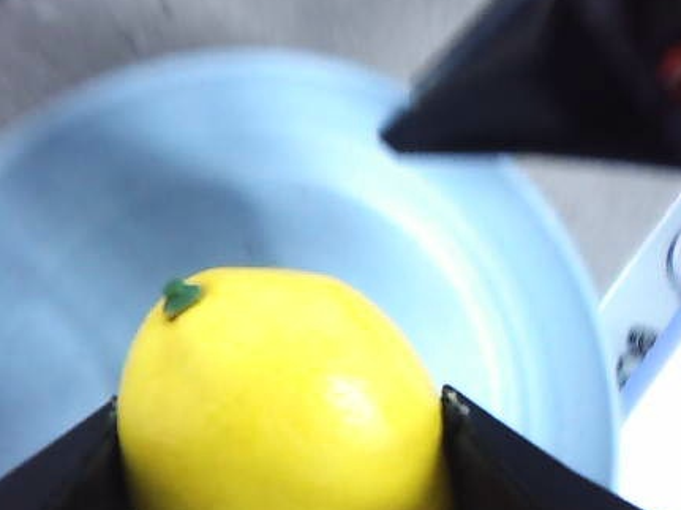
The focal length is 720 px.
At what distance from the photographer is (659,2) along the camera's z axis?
0.14 meters

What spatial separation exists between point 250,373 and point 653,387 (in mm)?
309

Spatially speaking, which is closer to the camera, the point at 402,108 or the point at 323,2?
the point at 402,108

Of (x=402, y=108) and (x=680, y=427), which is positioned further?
(x=680, y=427)

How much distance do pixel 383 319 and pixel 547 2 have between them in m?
0.08

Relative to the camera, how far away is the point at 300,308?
4.24 inches

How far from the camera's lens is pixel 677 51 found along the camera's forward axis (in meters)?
0.14

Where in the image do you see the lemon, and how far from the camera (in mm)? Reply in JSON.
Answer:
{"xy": [286, 458], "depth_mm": 98}

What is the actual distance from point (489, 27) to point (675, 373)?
0.817 feet

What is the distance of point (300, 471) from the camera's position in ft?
0.32

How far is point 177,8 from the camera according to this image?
353 millimetres

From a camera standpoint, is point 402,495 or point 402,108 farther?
point 402,108

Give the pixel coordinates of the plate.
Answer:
(10, 313)

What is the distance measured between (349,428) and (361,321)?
0.058 ft

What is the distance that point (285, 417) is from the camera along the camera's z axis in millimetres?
98

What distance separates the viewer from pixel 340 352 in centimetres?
10.4

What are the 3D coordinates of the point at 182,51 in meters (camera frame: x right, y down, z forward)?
(-0.077, -0.100, 0.350)

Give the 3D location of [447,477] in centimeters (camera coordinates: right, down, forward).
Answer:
(1.7, 3.6, 11.7)

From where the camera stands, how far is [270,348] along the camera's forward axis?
102 mm
